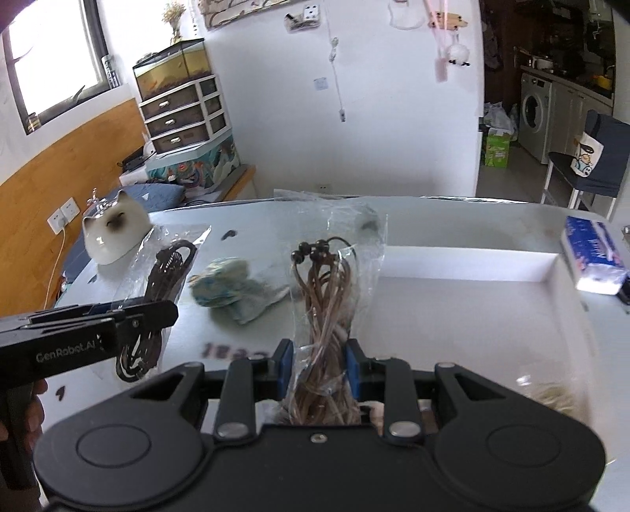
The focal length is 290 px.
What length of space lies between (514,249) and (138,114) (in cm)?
176.5

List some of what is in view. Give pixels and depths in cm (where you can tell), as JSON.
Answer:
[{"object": "white box", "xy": [464, 299], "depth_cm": 33.1}, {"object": "blue tissue pack", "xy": [593, 254]}, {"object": "cat-shaped holder", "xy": [113, 228], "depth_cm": 51.3}]

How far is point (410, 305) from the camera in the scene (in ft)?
1.124

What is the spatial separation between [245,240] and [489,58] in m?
3.233

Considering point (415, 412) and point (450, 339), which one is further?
point (450, 339)

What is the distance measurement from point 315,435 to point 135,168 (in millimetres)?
1535

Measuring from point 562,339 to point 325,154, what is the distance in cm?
123.5

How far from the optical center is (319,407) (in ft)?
0.415

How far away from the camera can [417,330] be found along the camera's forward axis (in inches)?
12.41

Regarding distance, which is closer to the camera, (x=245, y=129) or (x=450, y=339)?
(x=450, y=339)

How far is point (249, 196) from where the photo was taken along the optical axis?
1415 millimetres

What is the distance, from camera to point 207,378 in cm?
8.6

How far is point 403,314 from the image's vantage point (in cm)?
33.4

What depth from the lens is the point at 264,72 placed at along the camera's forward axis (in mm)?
1035

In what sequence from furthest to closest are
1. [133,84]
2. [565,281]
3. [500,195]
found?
[500,195] → [133,84] → [565,281]

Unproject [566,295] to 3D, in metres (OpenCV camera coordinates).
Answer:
(0.301, 0.027, 0.266)

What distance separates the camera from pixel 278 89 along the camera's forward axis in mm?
1090

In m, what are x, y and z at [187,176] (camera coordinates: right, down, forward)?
(-0.571, -0.418, 1.111)
